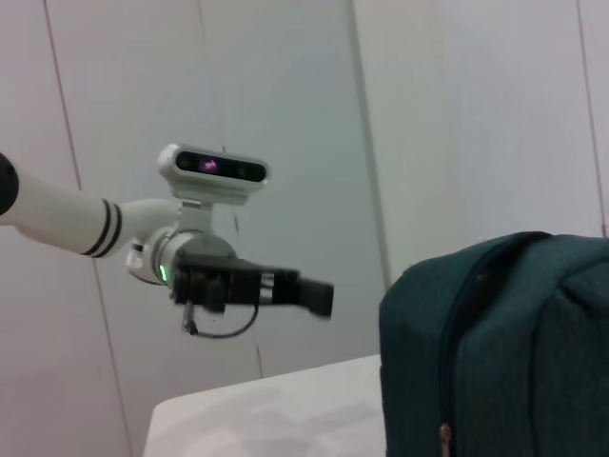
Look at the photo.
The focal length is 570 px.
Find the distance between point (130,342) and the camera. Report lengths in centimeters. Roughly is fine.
The z-distance from the camera to point (130,342) is 145 cm.

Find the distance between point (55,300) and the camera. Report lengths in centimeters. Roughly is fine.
The z-distance from the camera to point (55,300) is 142 cm.

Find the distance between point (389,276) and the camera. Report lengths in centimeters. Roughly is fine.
The z-distance from the camera to point (389,276) is 146 cm.

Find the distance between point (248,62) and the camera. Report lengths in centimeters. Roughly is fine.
The z-distance from the camera to point (248,62) is 139 cm.

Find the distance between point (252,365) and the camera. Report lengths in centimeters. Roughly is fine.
The z-distance from the camera to point (252,365) is 148 cm.

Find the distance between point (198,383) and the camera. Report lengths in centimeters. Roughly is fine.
The z-distance from the camera to point (198,383) is 148 cm.

